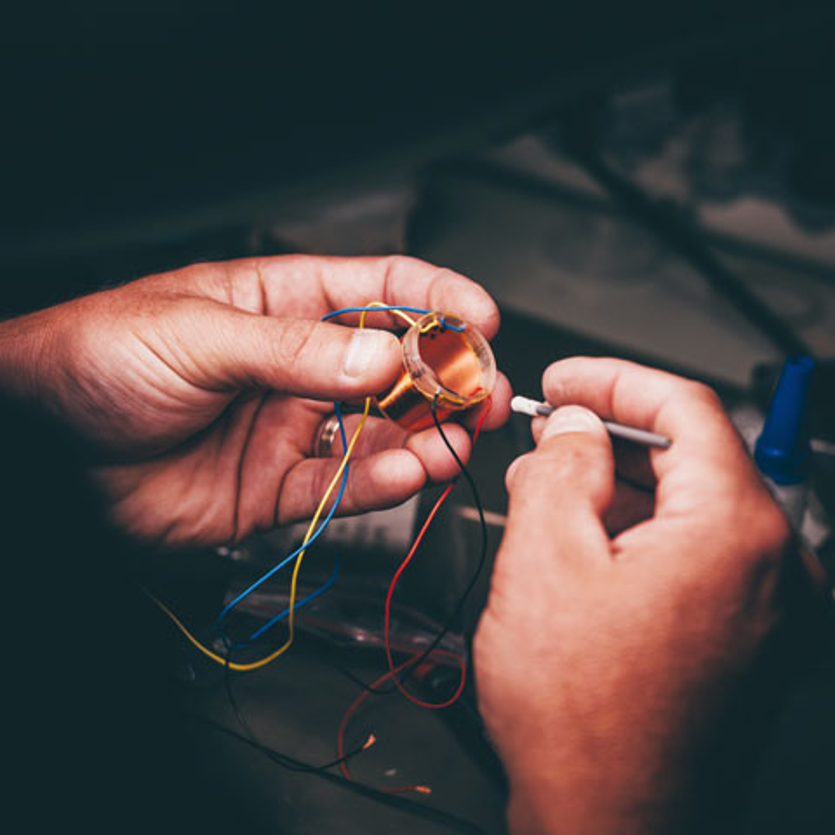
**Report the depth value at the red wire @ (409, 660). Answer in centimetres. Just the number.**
24.4

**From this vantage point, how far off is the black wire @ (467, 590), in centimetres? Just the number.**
24.8

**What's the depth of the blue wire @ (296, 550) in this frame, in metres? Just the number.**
0.272

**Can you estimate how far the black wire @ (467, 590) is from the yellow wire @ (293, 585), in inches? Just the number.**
1.8

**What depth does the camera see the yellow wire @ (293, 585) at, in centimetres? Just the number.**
24.8

